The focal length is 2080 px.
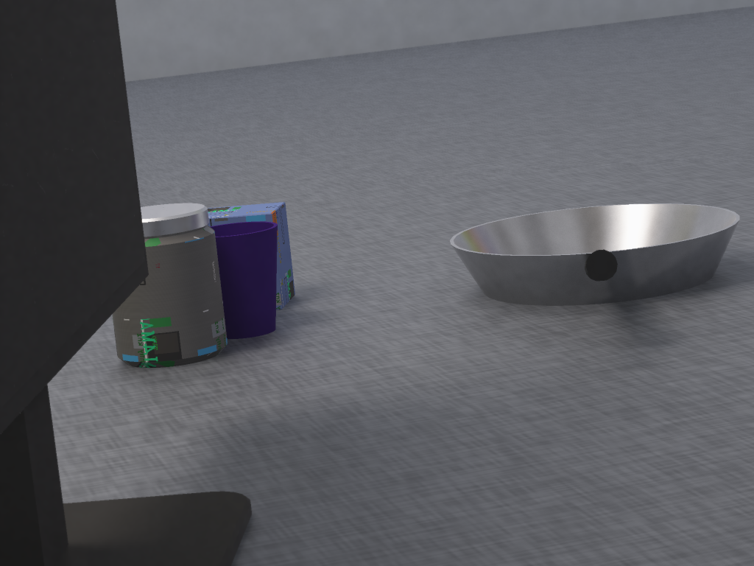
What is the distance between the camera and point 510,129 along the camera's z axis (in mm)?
2912

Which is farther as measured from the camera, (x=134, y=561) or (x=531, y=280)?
(x=531, y=280)

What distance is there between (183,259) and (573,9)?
3.44 m

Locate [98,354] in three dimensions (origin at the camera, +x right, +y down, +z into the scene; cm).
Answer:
(-22.0, 5.7, 163.7)

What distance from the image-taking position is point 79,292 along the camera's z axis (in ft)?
3.71

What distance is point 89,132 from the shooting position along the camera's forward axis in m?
1.19

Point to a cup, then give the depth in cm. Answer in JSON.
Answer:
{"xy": [248, 276], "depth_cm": 163.0}

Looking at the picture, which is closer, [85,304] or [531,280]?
[85,304]

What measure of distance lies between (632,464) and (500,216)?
3.192 ft

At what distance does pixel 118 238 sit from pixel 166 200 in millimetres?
1274

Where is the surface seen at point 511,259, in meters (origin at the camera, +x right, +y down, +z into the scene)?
(0.106, -0.019, 1.635)

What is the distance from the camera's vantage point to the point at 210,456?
4.229 feet

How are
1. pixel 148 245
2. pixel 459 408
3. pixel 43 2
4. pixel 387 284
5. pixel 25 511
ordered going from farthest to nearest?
pixel 387 284 → pixel 148 245 → pixel 459 408 → pixel 43 2 → pixel 25 511

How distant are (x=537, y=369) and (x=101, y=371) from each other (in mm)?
350

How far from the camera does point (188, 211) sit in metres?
1.56

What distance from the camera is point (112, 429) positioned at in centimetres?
138.6

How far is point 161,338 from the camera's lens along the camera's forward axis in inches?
61.21

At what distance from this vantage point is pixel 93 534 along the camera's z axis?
3.645ft
